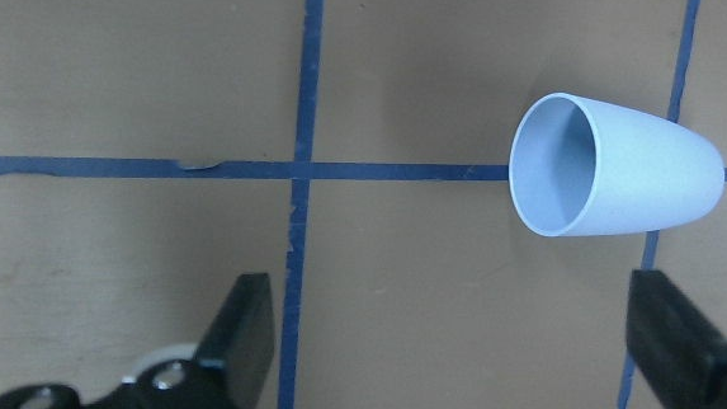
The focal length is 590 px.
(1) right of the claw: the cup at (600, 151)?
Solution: Yes
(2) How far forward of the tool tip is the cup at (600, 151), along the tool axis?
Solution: 135 mm
